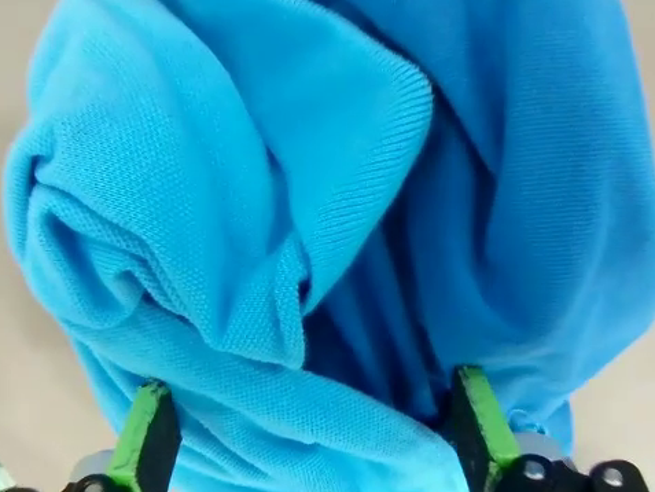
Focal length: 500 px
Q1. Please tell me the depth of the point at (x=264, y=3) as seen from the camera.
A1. Its depth is about 10.9 cm.

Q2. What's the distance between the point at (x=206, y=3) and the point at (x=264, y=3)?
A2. Best guess: 1.8 cm.

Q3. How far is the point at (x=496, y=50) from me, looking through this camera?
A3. It's 10.5 cm away.

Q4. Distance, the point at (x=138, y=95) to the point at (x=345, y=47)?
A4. 4.5 cm or so.

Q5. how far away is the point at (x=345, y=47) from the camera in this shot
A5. I'd say 10.4 cm.

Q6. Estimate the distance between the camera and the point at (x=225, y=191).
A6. About 10.5 cm from the camera.

